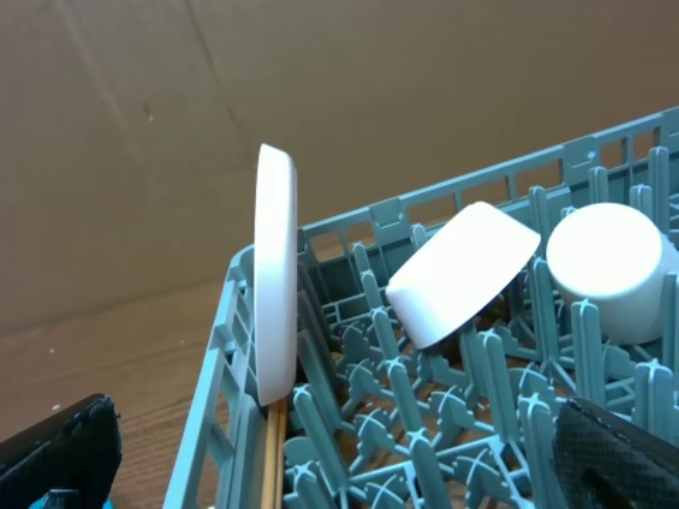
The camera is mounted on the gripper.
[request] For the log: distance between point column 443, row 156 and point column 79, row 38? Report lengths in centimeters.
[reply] 45
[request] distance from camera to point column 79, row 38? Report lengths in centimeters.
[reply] 53
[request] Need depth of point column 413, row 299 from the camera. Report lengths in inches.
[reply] 12
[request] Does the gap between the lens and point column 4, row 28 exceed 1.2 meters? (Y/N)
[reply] N
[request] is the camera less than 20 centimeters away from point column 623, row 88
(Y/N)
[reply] N
